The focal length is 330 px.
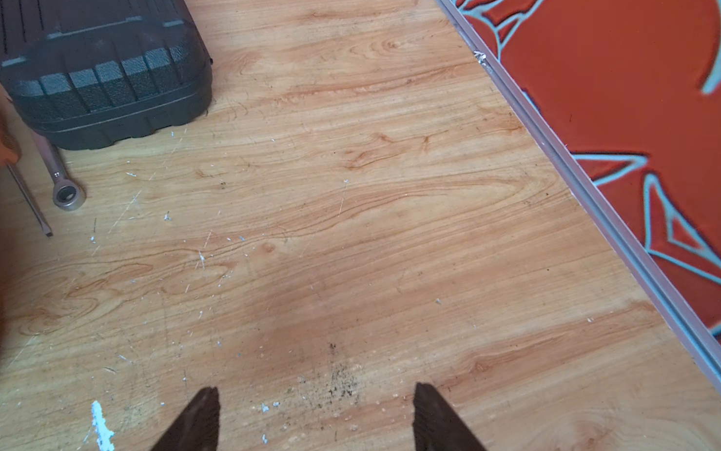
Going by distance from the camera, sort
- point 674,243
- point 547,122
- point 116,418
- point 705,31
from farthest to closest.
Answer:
point 547,122 → point 674,243 → point 705,31 → point 116,418

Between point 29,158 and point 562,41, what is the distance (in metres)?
0.519

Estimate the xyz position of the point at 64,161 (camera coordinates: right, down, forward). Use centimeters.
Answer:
(-23.7, -4.8, 23.2)

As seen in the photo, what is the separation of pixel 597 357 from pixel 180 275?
0.288m

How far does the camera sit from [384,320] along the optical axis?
8.98 inches

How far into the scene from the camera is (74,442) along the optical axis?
16.4 cm

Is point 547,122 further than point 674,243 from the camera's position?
Yes

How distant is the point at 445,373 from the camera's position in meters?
0.221

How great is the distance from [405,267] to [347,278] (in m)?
0.045

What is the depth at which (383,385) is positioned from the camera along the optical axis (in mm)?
210

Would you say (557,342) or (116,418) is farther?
(557,342)

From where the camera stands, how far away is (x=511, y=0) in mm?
419

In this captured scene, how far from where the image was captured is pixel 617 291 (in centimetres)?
27.2

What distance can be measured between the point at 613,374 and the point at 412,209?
0.164 meters

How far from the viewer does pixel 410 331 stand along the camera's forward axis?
0.228 m

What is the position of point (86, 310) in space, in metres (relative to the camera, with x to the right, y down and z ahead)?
(-0.178, 0.051, 0.192)

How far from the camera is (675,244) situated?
0.339 meters

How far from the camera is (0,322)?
179 millimetres

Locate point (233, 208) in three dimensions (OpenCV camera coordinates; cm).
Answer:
(-9.9, -1.2, 24.2)

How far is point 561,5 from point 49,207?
0.509m

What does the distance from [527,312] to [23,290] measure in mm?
343

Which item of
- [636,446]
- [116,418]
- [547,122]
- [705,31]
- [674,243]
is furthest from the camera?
[547,122]

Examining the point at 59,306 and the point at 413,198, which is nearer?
the point at 59,306
